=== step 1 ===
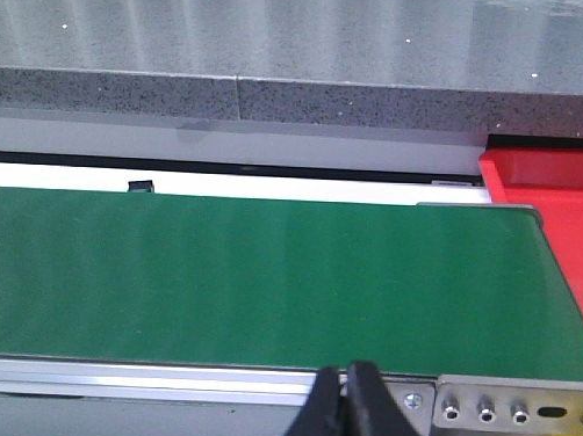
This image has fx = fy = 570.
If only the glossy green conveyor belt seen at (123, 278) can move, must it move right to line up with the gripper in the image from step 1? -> Yep
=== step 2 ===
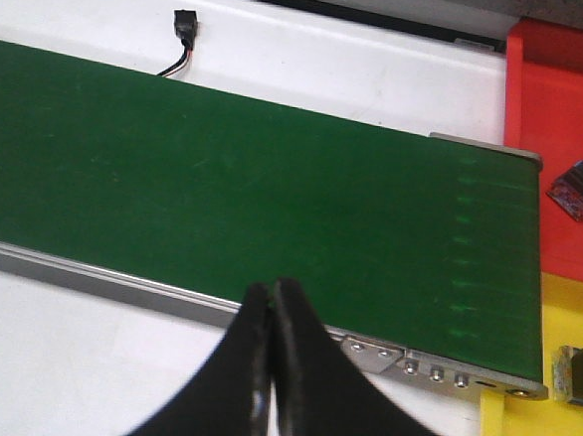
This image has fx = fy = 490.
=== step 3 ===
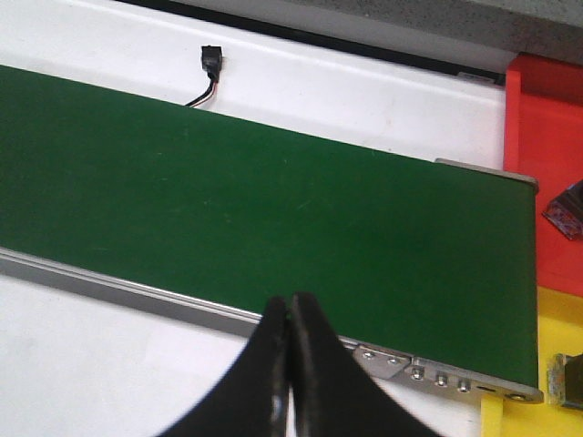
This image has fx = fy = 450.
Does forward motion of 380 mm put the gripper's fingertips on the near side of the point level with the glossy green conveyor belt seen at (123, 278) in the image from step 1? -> Nope
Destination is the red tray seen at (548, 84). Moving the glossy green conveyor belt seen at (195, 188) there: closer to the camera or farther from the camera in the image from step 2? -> farther
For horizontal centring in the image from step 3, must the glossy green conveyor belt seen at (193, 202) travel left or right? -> right
